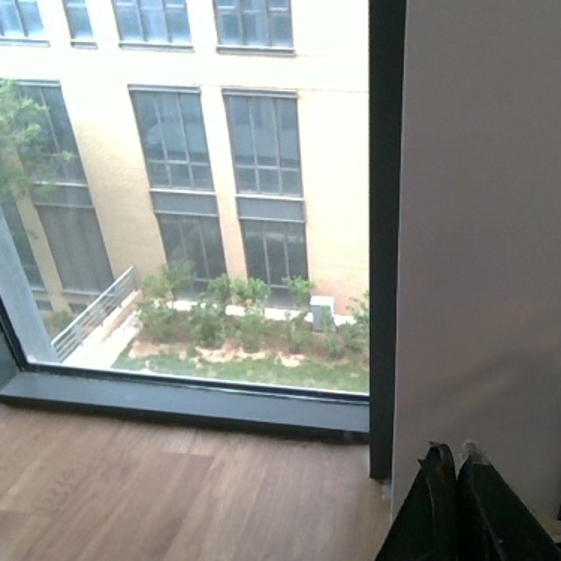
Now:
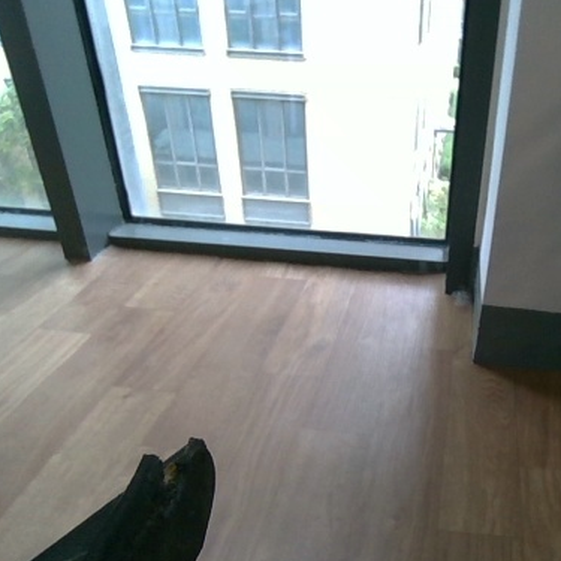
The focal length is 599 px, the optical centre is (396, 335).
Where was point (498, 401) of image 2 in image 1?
hidden
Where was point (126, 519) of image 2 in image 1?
on the gripper
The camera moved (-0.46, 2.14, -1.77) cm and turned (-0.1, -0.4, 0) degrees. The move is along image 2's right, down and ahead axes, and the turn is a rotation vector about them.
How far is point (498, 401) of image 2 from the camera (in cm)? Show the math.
Same point in image 1: hidden, so can't triangulate
Depth by eye ≈ 89.3 cm
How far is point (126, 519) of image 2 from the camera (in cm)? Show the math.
Same point in image 1: it moves with the camera, so can't triangulate
Depth by eye ≈ 7.5 cm
